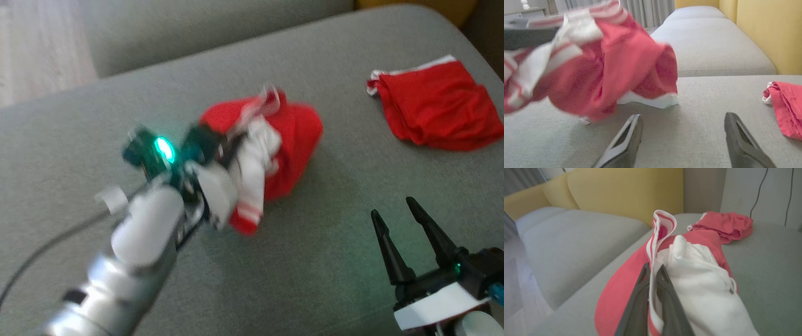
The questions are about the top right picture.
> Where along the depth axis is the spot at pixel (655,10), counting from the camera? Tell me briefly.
About 3686 millimeters.
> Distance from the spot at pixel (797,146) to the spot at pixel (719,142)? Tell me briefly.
Looks like 98 millimeters.
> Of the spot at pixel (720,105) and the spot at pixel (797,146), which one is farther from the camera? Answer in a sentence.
The spot at pixel (720,105) is more distant.
